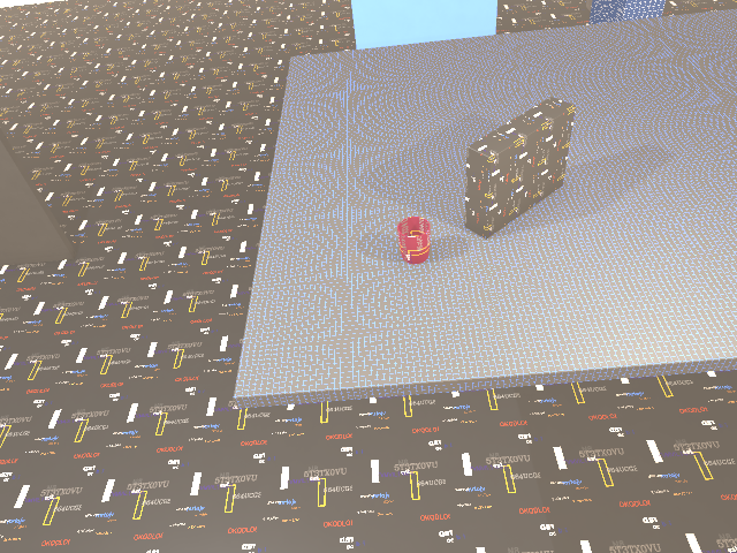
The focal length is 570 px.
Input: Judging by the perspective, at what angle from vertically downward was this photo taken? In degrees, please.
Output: 46°
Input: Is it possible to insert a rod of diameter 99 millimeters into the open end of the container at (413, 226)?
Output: No
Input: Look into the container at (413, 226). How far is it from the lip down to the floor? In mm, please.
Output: 59 millimeters
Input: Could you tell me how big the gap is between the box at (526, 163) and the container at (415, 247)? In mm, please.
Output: 85 millimeters
